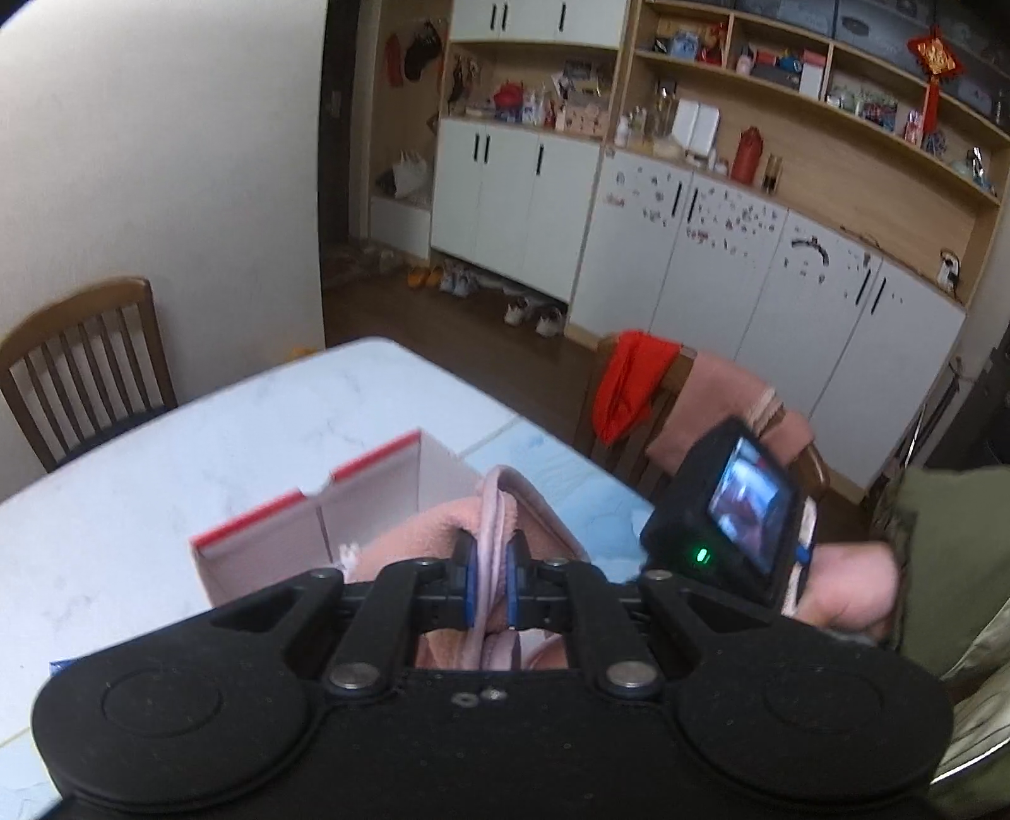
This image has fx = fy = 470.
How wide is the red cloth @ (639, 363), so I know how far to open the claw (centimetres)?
approximately 8.4 centimetres
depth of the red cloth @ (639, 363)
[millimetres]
approximately 707 millimetres
